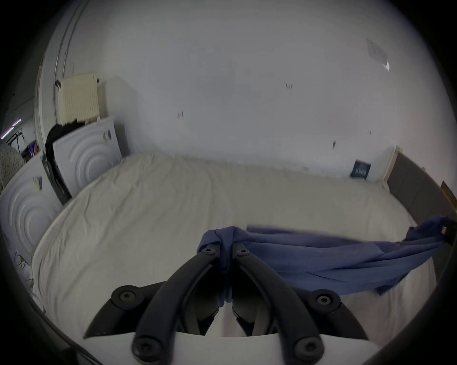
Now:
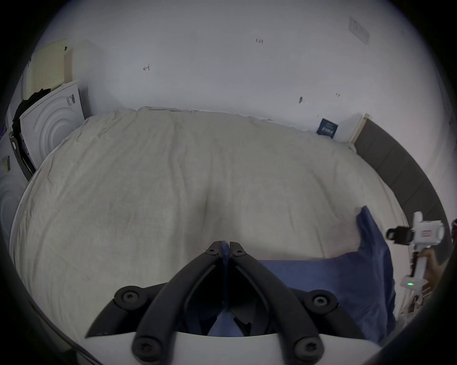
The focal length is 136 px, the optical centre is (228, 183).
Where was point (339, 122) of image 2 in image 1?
[371, 160]
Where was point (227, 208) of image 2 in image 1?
hidden
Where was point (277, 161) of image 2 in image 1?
[308, 229]
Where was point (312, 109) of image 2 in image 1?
[345, 152]
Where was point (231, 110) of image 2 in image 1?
[265, 160]
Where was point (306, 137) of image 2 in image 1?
[340, 187]
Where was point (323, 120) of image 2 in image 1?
[357, 161]
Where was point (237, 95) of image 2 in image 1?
[270, 145]
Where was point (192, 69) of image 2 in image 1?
[225, 118]
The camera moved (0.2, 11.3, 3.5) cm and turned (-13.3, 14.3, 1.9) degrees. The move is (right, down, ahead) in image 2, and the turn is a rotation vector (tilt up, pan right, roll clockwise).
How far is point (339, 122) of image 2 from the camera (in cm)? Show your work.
Match in image 1: (371, 160)
Lens distortion: too large to triangulate
Depth by eye ~ 73.5 cm
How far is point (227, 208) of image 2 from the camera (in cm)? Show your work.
Match in image 1: hidden, so can't triangulate
Depth by eye ~ 25.5 cm
